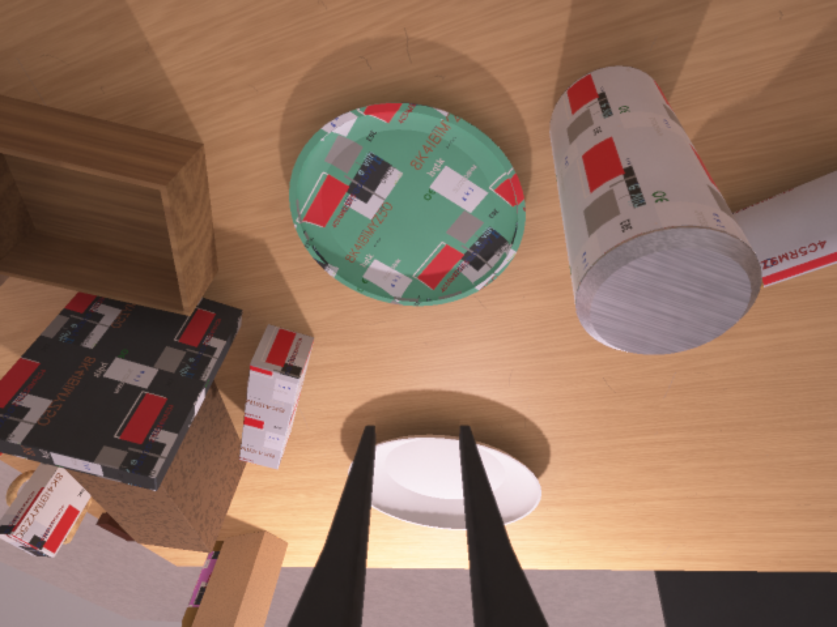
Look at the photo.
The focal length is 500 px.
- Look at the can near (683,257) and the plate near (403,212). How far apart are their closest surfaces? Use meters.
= 0.021
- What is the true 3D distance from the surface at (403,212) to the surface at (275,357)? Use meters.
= 0.150
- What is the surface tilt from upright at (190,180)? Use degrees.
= 0
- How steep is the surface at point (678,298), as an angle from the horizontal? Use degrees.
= 0
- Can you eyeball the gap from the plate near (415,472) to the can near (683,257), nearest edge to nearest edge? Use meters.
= 0.253
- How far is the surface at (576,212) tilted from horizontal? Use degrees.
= 90
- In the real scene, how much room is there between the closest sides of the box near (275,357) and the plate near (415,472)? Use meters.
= 0.064
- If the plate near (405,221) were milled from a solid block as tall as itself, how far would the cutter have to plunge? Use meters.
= 0.008
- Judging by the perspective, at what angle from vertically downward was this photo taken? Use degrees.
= 45
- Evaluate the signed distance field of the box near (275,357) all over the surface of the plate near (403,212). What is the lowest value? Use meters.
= 0.073
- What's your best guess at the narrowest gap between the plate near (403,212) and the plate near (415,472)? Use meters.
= 0.146
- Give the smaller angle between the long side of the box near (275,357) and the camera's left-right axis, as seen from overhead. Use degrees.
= 72
